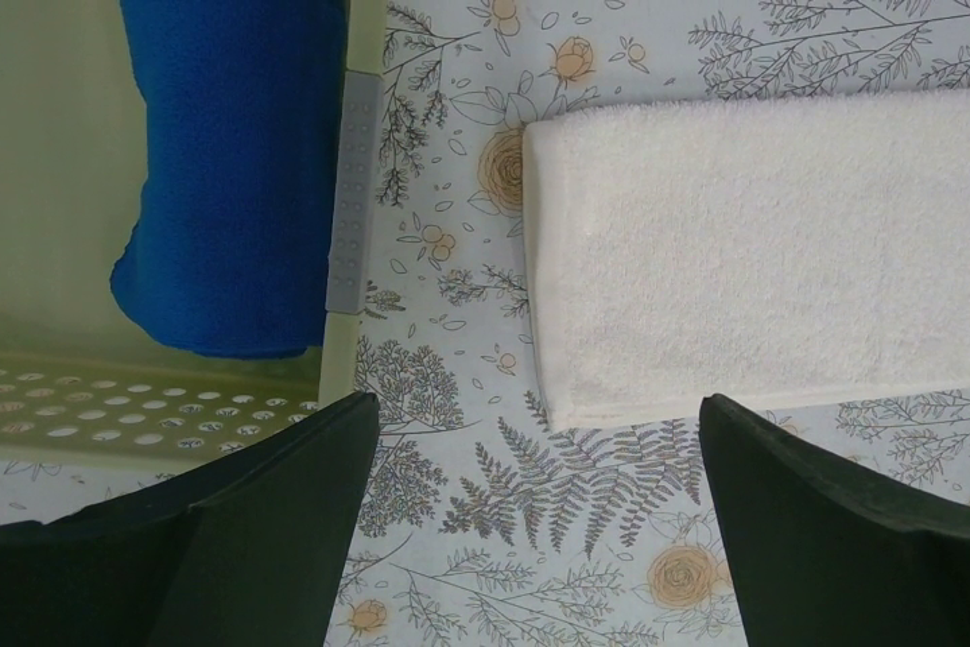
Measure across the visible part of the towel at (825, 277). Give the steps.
True span ≈ 15.5 cm
Endpoints: (817, 98), (832, 403)
Span in the image = √((832 - 817)² + (403 - 98)²) = 305 px
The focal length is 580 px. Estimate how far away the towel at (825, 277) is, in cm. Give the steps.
Depth = focal length · true span / span in the image = 580 · 15.5 / 305 = 29.5 cm
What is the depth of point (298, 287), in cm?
22.4
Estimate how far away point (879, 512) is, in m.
0.074
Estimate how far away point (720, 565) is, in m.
0.326
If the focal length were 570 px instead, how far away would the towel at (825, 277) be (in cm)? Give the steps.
Depth = focal length · true span / span in the image = 570 · 15.5 / 305 = 29.0 cm
